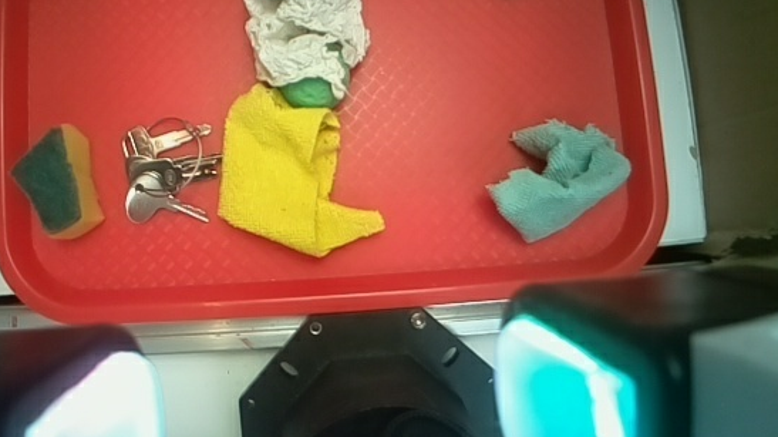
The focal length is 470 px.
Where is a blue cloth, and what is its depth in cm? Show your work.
Pixel: (561, 177)
Endpoints: (522, 130), (584, 213)
Span in pixels = sqrt((584 - 522)**2 + (213 - 130)**2) = 104 px
Real span ~ 6.1 cm
Depth = focal length * real span / span in pixels = 470 * 6.1 / 104 = 27.6 cm
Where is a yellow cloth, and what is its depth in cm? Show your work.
Pixel: (286, 174)
Endpoints: (280, 244), (328, 108)
Span in pixels = sqrt((328 - 280)**2 + (244 - 108)**2) = 144 px
Real span ~ 8.4 cm
Depth = focal length * real span / span in pixels = 470 * 8.4 / 144 = 27.4 cm
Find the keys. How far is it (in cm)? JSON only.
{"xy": [162, 171], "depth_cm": 28.3}
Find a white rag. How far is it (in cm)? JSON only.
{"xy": [305, 19], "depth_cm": 27.0}
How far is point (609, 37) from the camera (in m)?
0.300
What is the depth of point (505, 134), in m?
0.294
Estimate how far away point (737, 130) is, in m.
0.270
